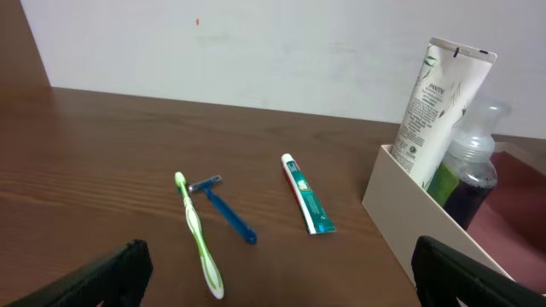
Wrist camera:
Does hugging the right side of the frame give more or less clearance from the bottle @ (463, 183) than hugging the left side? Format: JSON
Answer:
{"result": "less"}
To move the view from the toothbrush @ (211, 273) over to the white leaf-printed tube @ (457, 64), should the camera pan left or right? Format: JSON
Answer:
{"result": "right"}
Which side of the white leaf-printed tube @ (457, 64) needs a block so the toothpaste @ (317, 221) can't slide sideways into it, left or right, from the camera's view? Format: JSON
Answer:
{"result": "left"}
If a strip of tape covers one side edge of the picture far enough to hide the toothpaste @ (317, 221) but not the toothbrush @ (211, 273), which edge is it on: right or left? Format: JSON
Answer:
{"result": "right"}
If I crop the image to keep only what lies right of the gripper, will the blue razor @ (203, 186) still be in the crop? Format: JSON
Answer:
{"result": "no"}
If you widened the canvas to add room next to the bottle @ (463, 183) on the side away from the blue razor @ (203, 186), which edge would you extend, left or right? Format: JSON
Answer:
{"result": "right"}
